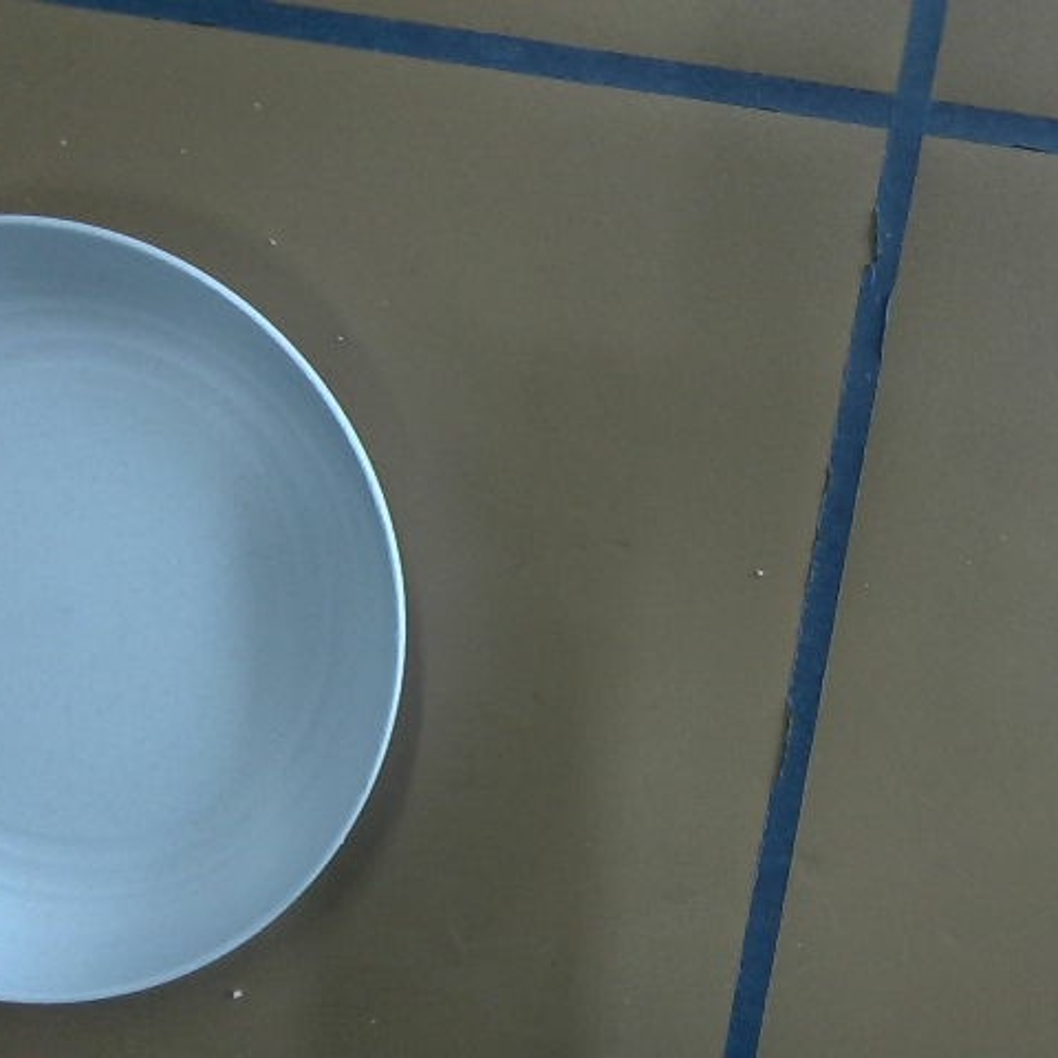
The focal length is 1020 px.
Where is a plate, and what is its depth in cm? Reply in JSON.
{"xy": [186, 596], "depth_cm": 31.2}
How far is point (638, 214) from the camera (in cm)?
30.3
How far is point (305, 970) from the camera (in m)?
0.324
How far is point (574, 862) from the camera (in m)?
0.318
